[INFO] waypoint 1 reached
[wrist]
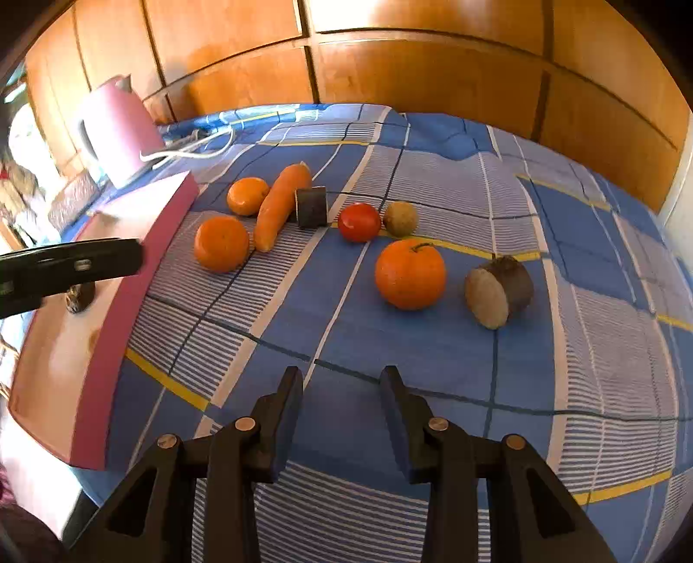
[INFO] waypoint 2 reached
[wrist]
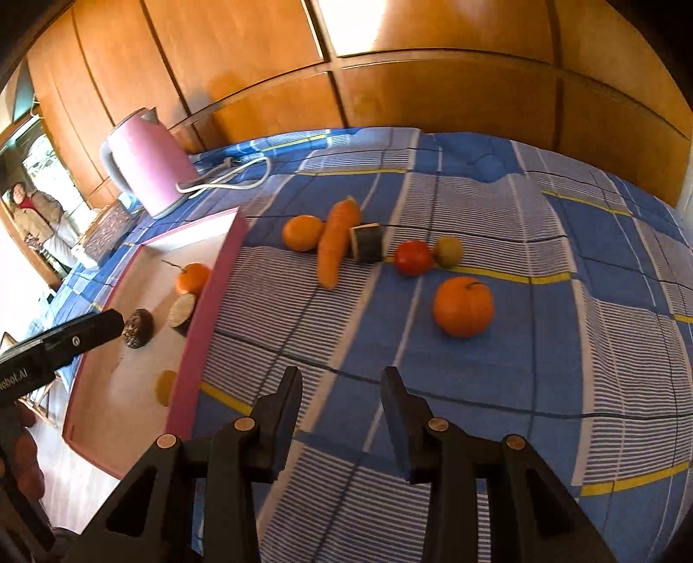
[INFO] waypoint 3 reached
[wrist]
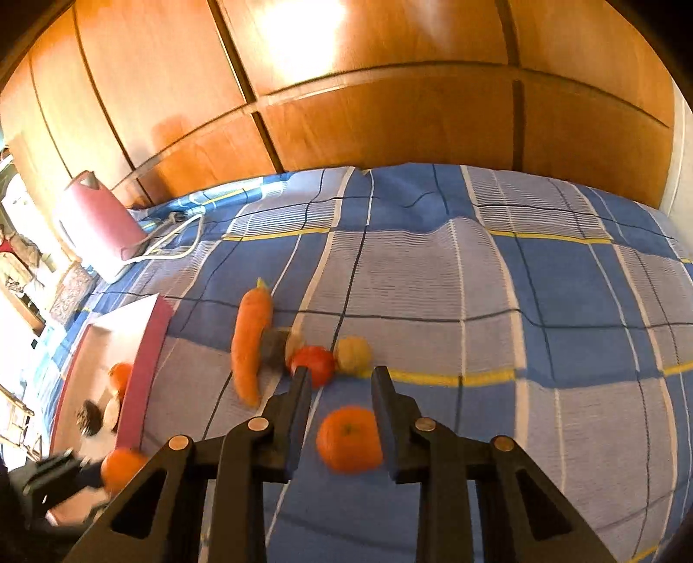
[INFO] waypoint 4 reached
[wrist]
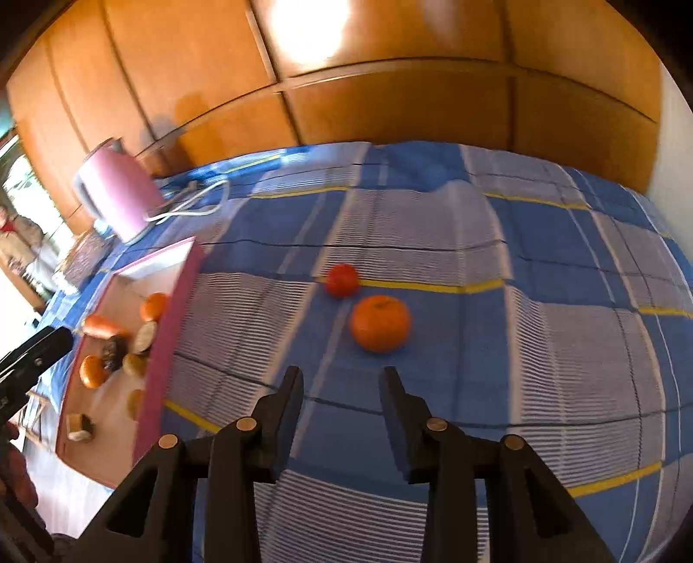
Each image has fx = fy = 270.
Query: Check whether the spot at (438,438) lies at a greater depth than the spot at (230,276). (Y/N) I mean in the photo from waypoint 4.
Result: N.
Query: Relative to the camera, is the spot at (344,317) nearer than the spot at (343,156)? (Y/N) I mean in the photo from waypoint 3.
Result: Y.
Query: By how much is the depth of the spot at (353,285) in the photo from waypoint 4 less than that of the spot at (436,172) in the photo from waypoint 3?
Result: 86 mm.
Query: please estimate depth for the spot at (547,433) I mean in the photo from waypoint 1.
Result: About 92 mm.
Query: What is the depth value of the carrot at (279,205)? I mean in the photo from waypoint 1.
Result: About 196 mm.
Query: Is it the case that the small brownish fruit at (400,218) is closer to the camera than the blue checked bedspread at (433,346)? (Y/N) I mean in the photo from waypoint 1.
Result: N.
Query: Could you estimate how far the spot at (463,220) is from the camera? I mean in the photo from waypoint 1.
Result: About 194 mm.
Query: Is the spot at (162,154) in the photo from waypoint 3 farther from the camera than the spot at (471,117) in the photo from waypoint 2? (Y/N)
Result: Y.
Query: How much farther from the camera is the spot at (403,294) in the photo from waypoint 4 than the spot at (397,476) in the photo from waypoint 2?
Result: 97 mm.
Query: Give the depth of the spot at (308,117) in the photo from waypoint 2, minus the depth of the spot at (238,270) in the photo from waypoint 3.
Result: 131 mm.
